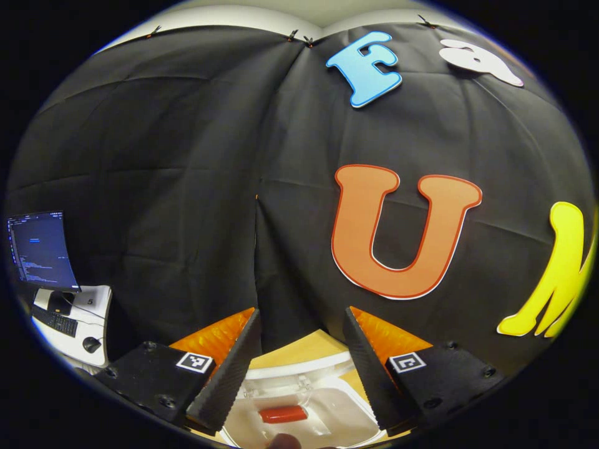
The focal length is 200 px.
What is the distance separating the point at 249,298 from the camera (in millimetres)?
706

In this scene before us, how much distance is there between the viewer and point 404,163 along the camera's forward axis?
0.325 m

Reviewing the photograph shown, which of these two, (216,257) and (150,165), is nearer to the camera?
(150,165)

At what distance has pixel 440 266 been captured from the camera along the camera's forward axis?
275 millimetres

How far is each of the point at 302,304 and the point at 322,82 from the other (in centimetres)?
78.3

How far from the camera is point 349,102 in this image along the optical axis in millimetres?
411

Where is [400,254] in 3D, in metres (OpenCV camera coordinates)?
(0.191, 0.064, 0.337)

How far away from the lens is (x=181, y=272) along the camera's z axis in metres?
0.586

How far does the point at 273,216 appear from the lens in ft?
1.932

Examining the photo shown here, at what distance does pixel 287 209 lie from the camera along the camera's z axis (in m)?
0.553

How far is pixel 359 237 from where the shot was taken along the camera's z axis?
1.322ft

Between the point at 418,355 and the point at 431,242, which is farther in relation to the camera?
the point at 431,242

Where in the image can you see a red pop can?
(282, 414)

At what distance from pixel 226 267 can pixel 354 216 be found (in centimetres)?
47.7

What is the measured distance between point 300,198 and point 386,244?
0.261 metres

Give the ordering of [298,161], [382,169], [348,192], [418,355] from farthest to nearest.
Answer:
[298,161] → [348,192] → [382,169] → [418,355]

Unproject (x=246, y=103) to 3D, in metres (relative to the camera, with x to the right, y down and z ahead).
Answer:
(-0.177, -0.445, 0.517)

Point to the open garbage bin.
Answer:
(309, 374)

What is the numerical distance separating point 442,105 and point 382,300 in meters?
0.483
